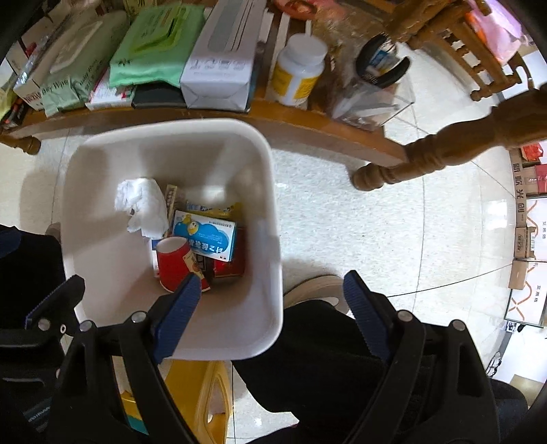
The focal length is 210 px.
- What's the z-distance of the surface at x=161, y=108 from the camera in centimeters? Digits only.
= 19.6
- camera to the surface at x=341, y=187 distance pls
(in centimeters) Digits only.
= 42.7
- Please tell me the depth of the surface at x=401, y=331 as seen from the camera. (in centimeters) Digits only.
= 6.2
- what depth is the surface at x=358, y=214 at
(in centimeters) Digits only.
= 43.4
- Based on this photo, what's the distance between the surface at x=341, y=187 and the surface at x=286, y=283 in centimeters? Digits only.
= 23.0
